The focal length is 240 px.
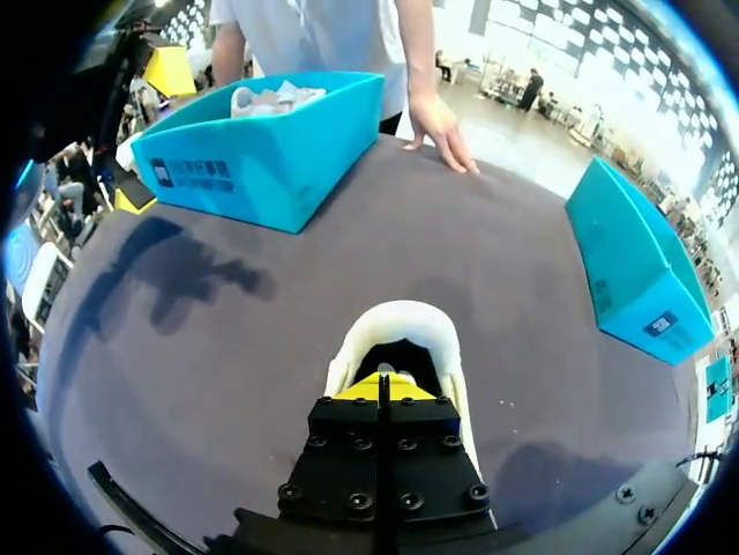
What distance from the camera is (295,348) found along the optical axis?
7.61 inches

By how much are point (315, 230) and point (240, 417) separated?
211 millimetres

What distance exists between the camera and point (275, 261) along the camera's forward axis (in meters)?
0.239

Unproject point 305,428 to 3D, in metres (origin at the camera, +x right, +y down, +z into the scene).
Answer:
(-0.063, 0.112, 0.158)

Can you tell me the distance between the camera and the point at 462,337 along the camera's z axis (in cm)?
21.5

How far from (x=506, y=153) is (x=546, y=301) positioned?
3.006 meters

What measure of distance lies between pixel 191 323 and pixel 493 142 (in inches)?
134.62

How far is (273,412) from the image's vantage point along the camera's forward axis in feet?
0.529

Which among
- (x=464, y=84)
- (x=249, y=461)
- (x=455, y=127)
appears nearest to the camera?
(x=249, y=461)

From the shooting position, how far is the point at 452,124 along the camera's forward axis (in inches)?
14.00

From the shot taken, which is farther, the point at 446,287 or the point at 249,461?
the point at 446,287

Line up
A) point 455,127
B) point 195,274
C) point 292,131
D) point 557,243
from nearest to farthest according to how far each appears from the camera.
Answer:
1. point 292,131
2. point 195,274
3. point 557,243
4. point 455,127

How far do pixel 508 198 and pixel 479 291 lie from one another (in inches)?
8.67

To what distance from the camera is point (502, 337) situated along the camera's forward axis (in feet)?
0.717

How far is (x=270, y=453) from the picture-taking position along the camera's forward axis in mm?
141

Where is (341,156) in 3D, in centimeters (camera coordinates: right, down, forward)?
(-6.0, -17.2, 29.3)

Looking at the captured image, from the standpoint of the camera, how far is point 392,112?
553 millimetres

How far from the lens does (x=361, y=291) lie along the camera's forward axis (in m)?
0.230

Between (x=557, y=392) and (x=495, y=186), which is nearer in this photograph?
(x=557, y=392)

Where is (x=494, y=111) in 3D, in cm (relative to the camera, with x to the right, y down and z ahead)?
(225.4, -356.9, 372.3)

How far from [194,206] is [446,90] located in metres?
5.895

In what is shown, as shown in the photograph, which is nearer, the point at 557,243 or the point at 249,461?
the point at 249,461

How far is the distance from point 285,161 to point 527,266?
300 millimetres
